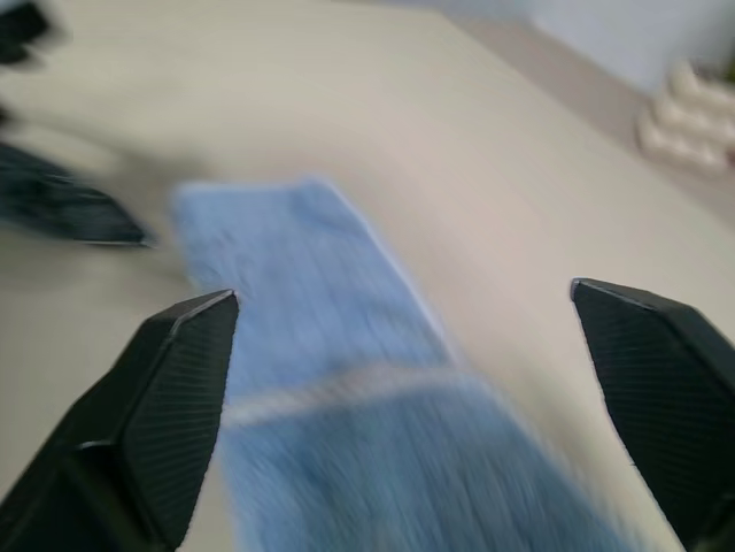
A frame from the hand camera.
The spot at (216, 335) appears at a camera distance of 0.087 meters.
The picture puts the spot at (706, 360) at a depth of 0.063 meters.
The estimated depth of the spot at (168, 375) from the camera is 0.067 meters.
